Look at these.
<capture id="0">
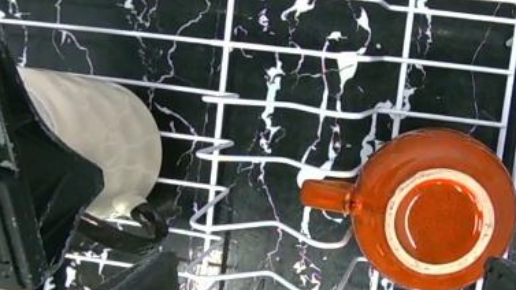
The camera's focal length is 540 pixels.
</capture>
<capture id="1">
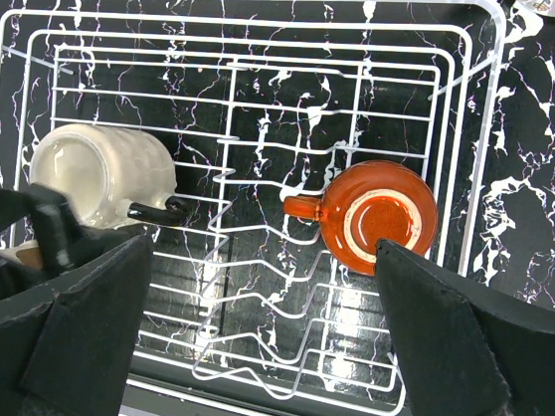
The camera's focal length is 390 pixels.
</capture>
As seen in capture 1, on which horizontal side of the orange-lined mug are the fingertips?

left

